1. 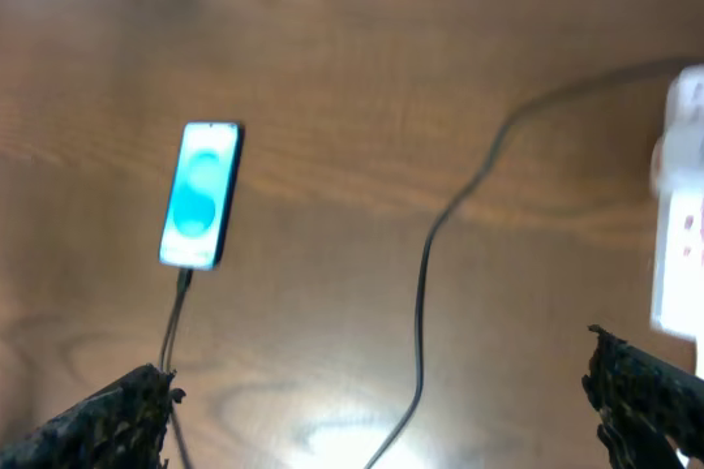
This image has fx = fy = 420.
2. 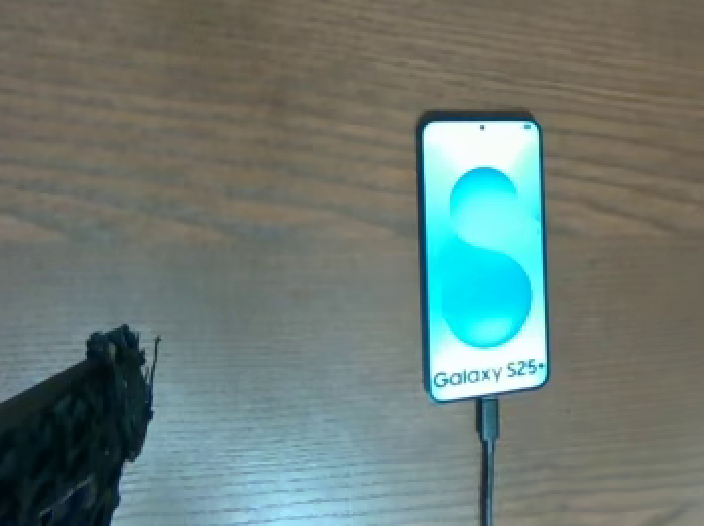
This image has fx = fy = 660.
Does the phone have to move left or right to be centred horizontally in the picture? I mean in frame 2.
Left.

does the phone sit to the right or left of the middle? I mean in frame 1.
Left.

